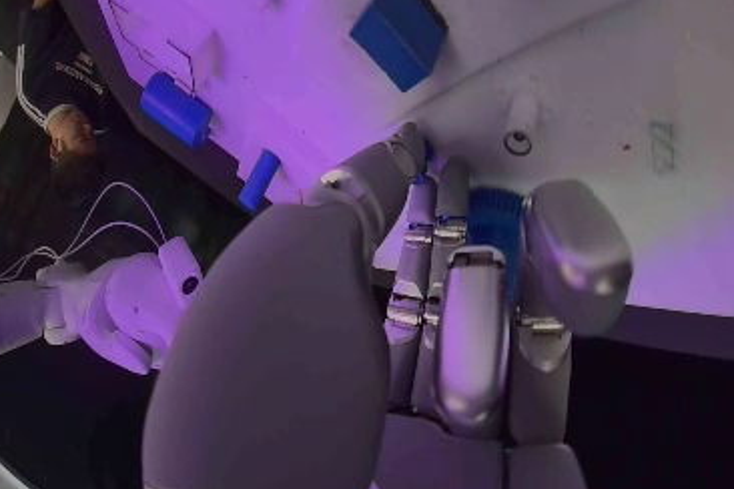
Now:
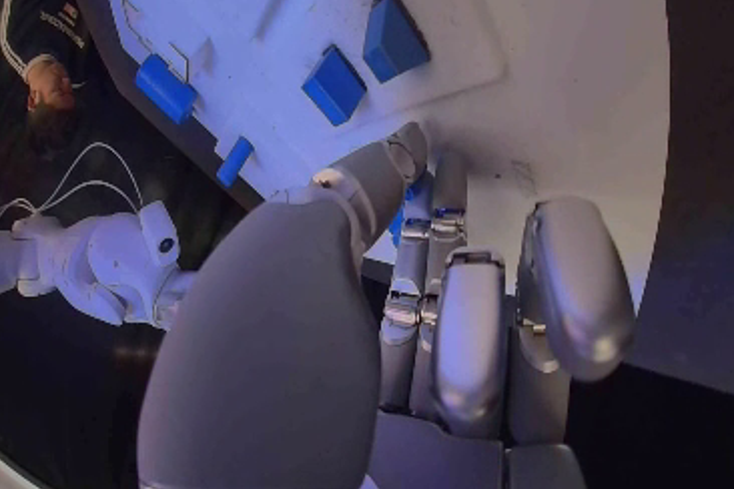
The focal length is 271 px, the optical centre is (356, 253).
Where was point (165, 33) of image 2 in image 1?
[160, 30]
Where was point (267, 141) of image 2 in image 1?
[296, 149]
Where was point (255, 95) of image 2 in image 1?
[278, 91]
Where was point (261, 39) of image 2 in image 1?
[279, 3]
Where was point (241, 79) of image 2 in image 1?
[259, 73]
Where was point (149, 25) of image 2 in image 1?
[142, 27]
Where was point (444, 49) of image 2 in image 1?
out of view
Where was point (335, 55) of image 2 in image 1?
out of view
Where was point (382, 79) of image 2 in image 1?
out of view
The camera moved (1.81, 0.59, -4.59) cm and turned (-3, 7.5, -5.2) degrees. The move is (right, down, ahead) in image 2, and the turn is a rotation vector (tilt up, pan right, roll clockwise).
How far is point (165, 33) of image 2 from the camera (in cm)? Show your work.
Match in image 1: (160, 30)
Lens distortion: too large to triangulate
Depth by eye: about 13.1 cm
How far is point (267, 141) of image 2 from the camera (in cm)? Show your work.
Match in image 1: (296, 149)
Lens distortion: too large to triangulate
Depth by eye: about 21.1 cm
